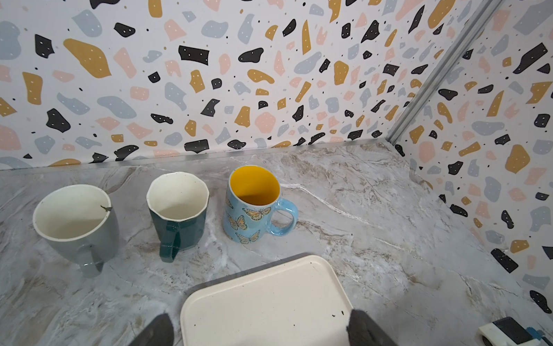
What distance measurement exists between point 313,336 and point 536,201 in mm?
620

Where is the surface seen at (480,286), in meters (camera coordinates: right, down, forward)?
(0.438, 0.230, 0.516)

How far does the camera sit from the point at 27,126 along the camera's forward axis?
14.95 inches

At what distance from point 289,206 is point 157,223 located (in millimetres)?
198

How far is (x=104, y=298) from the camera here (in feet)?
1.01

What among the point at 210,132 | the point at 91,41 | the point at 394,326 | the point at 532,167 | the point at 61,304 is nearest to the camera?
the point at 61,304

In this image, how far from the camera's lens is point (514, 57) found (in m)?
0.61

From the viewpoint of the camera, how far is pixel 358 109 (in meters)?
0.71

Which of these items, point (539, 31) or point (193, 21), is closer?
point (193, 21)

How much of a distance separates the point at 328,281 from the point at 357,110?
47.7cm

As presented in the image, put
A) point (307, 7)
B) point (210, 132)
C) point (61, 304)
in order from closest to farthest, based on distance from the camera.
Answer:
point (61, 304) < point (307, 7) < point (210, 132)

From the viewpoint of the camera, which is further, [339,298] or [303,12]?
[303,12]

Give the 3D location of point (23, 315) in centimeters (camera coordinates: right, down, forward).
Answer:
(-33.0, 17.3, 27.1)

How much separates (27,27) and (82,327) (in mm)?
381

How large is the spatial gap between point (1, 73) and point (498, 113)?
3.270 feet

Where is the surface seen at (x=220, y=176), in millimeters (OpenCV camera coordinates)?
(-127, 11, 516)

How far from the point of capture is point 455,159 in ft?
2.35

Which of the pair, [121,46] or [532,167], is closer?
[121,46]

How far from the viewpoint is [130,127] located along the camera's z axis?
461mm

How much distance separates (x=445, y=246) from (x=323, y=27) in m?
0.53

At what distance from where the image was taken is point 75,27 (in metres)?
0.33

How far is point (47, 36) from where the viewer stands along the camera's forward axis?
32.5 cm

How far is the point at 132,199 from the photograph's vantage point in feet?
1.38
